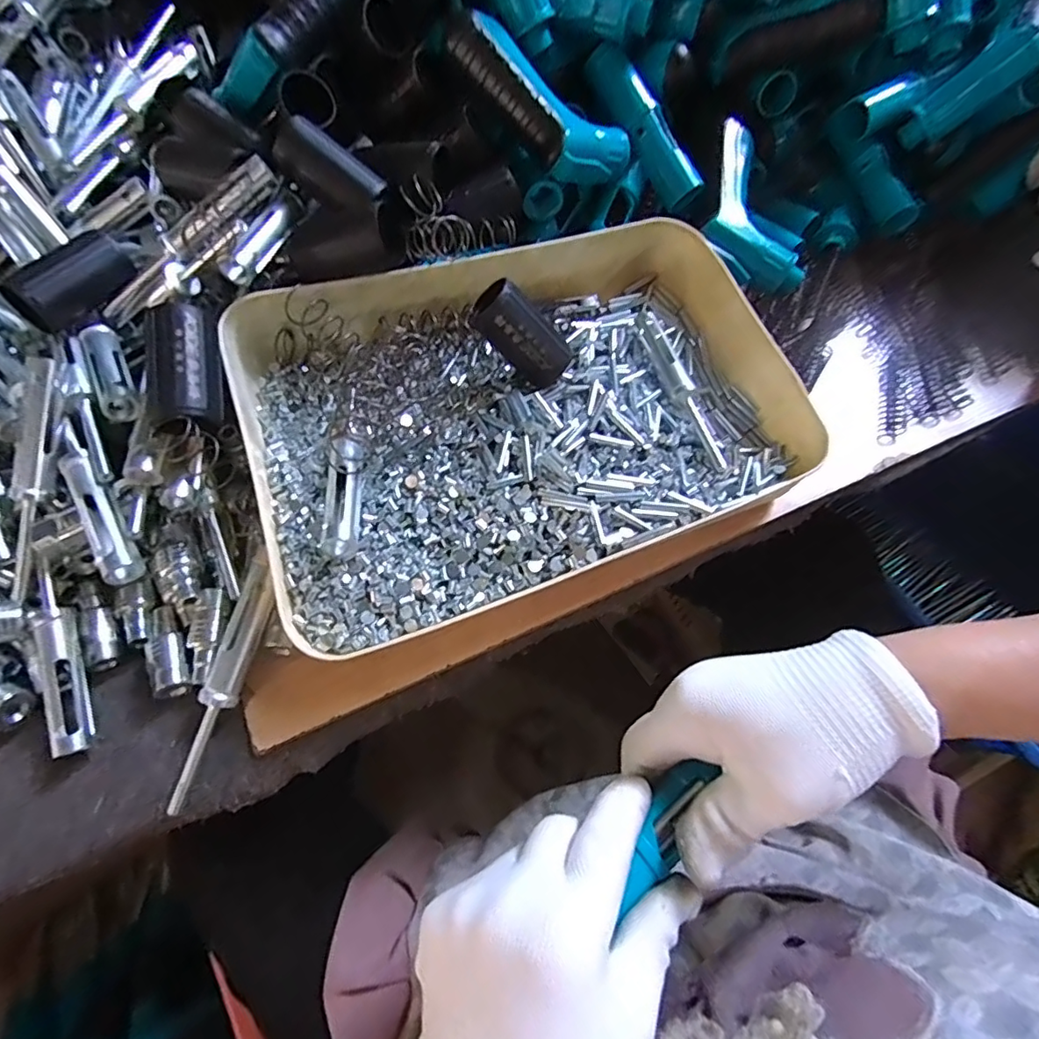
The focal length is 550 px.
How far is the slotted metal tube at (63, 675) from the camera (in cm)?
29.5
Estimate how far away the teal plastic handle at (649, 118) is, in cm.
39.9
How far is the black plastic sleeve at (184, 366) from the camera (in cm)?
28.6
